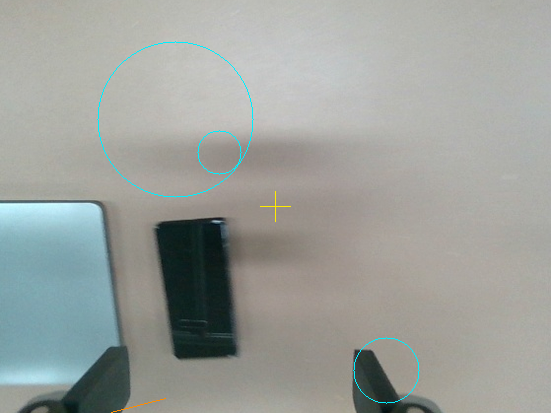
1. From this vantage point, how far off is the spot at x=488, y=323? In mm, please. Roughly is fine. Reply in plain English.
Looks like 422 mm.
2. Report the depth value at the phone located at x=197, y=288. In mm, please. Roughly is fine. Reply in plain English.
Depth: 398 mm.
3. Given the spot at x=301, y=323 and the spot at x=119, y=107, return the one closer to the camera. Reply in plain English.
The spot at x=119, y=107, by the look of it.
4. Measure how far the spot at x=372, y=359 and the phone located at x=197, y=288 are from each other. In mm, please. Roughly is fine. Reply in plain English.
About 290 mm.
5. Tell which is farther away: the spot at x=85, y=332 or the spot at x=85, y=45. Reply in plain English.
The spot at x=85, y=332 is farther.
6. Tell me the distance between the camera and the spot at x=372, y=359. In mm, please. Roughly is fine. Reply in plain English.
It's about 134 mm away.
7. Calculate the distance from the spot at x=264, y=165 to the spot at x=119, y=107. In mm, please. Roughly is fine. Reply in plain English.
That's roughly 147 mm.
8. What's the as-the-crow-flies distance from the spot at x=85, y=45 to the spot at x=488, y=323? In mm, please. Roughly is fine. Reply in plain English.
Looks like 501 mm.
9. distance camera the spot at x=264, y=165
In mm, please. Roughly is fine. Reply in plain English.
That's 375 mm.
